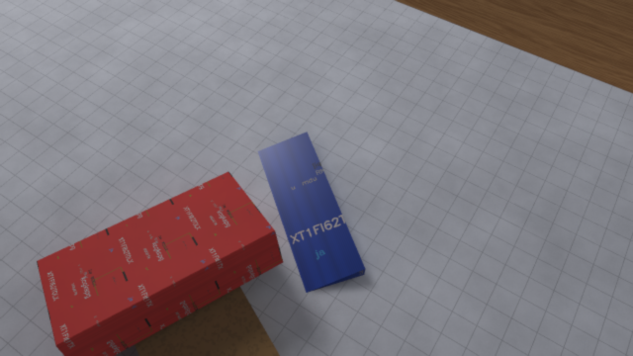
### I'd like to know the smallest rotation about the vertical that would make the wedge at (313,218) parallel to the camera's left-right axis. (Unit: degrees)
71

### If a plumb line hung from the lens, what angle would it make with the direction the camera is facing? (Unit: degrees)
35

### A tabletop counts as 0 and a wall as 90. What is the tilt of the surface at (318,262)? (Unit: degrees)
13

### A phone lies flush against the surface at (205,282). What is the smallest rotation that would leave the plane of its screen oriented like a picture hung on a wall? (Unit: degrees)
15

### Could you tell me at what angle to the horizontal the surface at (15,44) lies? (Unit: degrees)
0

